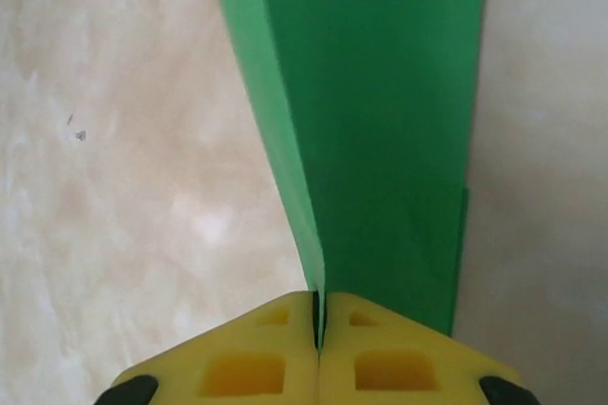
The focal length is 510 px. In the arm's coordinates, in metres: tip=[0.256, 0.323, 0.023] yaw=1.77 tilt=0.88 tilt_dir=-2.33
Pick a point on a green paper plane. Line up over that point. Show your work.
Green paper plane: pixel (370, 70)
Going straight down, the gripper lands at: (356, 313)
Offset right in the picture ≈ 0.007 m
Offset up in the picture ≈ 0.050 m
Picture right, in the arm's axes = (cos(yaw), sin(yaw)) = (cos(1.77), sin(1.77)) = (-0.198, 0.980)
Picture up, in the arm's axes = (-sin(yaw), cos(yaw)) = (-0.980, -0.198)
Move = offset right * picture right + offset up * picture up = 0.007 * (-0.198, 0.980) + 0.050 * (-0.980, -0.198) = (-0.050, -0.003) m
New position = tip + move = (0.256, 0.323) + (-0.050, -0.003) = (0.206, 0.320) m
Distance to move = sqrt((-0.050)^2 + (-0.003)^2) = 0.050 m
Lined up before the move (within 0.02 m)? 0.050 >= 0.02, so no
